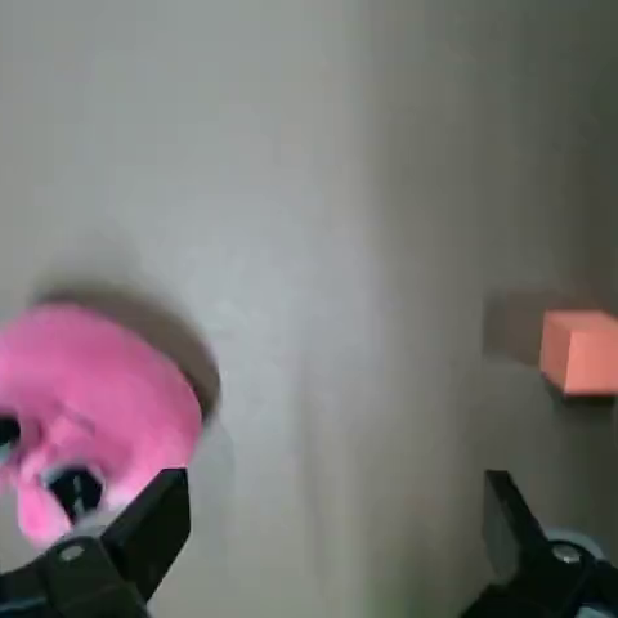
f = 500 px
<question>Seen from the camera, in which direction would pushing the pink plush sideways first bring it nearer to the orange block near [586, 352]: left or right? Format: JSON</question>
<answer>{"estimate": "right"}</answer>
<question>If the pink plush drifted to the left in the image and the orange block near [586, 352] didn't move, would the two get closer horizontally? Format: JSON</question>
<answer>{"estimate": "no"}</answer>
